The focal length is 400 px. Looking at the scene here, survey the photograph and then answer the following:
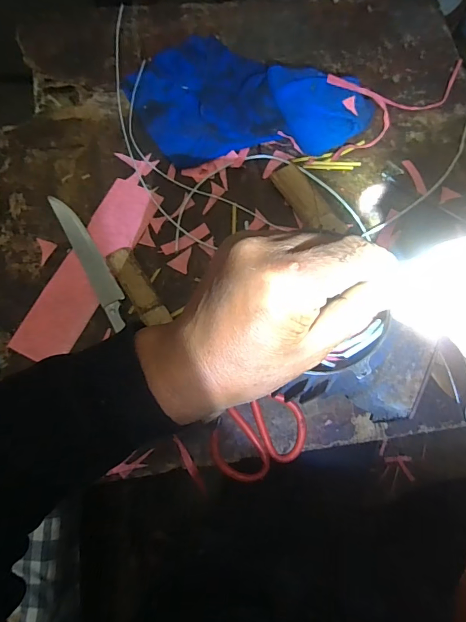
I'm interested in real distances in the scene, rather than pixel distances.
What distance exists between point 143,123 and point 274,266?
1.666ft

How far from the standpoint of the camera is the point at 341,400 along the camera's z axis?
0.486 m

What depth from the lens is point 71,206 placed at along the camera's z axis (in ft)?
1.825

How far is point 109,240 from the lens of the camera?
1.773 feet

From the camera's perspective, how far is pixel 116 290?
1.696ft

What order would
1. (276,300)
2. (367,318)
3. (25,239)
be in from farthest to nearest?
1. (25,239)
2. (367,318)
3. (276,300)

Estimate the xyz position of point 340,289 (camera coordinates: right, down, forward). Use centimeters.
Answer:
(5.2, -1.1, 19.5)

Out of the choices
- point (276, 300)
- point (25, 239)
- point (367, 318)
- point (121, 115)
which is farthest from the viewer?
point (121, 115)

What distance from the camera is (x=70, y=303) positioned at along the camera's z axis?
1.700ft

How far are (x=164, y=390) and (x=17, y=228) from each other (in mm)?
443

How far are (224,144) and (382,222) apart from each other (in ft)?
0.828

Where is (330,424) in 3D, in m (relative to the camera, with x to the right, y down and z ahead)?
(0.118, 0.137, 0.483)

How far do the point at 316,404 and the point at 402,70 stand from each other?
547 millimetres

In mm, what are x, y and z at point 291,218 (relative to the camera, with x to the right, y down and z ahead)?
(82, -128, 556)

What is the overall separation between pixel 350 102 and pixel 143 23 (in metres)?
0.366

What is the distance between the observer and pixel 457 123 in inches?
23.95

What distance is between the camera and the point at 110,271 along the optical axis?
52.3 centimetres

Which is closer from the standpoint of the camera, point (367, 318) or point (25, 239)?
point (367, 318)

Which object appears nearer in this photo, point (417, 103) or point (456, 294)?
point (456, 294)

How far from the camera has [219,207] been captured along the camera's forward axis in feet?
1.851

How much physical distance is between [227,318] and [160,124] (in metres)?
0.494

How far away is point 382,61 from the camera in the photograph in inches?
25.32

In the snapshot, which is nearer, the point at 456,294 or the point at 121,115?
the point at 456,294
